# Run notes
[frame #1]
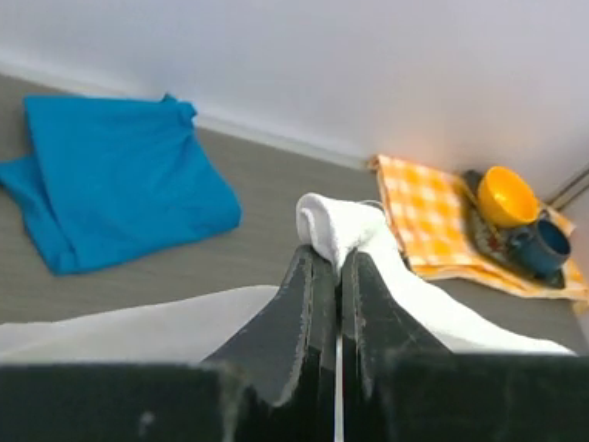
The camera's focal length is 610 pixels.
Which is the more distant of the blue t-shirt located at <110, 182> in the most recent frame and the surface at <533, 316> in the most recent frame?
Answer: The surface at <533, 316> in the most recent frame
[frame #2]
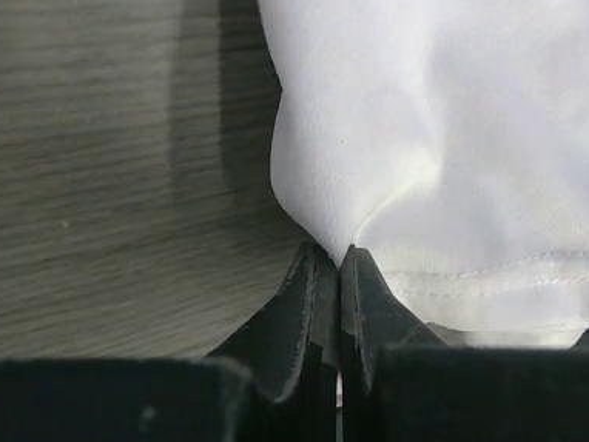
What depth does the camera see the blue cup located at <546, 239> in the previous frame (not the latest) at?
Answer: Approx. 980 mm
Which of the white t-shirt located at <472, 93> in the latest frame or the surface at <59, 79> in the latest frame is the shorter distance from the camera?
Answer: The surface at <59, 79> in the latest frame
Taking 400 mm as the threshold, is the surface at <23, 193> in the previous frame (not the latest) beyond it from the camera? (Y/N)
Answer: Y
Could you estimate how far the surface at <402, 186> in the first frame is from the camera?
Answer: Approx. 941 mm
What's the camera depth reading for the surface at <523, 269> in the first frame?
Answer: Approx. 958 mm
